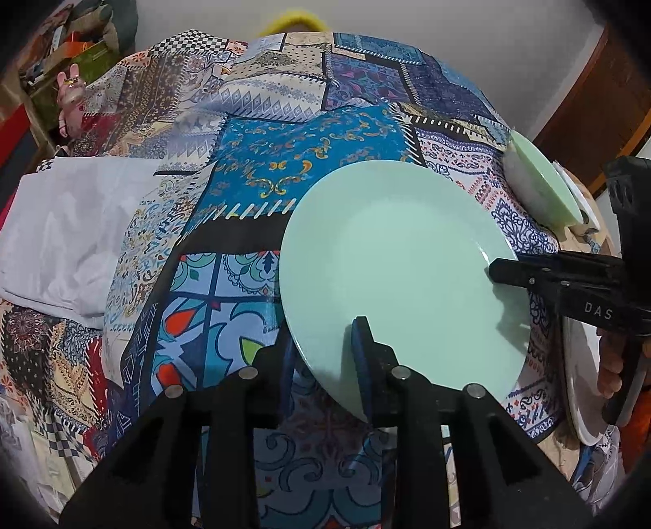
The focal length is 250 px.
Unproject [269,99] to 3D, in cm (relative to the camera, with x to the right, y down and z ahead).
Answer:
(-9.1, -26.1, 33.1)

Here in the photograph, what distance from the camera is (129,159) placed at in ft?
0.90

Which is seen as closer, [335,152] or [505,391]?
[505,391]

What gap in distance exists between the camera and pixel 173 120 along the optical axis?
1.316ft

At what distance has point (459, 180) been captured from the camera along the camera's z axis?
21.9 cm

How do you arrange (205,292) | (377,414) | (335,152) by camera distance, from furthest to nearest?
1. (335,152)
2. (205,292)
3. (377,414)

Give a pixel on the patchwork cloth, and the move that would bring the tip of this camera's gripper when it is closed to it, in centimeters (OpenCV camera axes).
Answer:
[252, 179], offset (-5.6, -9.9, 4.9)

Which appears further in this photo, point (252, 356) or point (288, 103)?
point (288, 103)

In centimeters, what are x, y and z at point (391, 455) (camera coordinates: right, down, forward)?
(3.4, 9.9, 9.7)

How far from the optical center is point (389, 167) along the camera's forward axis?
0.17 metres

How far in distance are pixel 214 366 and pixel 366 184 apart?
0.468 feet

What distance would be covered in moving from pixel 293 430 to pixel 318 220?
111 millimetres

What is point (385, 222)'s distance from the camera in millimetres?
157

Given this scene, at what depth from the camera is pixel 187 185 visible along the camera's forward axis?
0.846 feet

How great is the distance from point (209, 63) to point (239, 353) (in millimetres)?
715

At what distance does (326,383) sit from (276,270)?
69 millimetres

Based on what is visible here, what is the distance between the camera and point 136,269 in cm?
17.9

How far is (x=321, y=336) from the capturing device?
111 mm
